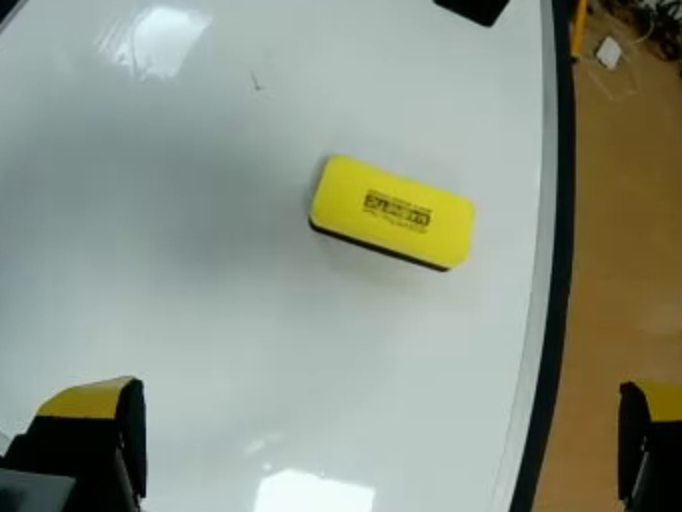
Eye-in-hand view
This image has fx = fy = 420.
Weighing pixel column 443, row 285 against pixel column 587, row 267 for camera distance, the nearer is pixel column 443, row 285.
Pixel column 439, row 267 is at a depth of 0.278 metres.
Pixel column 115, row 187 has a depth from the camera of 0.275 metres.
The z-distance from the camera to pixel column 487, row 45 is 0.368 metres.
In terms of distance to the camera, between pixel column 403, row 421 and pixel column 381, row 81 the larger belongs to pixel column 381, row 81.
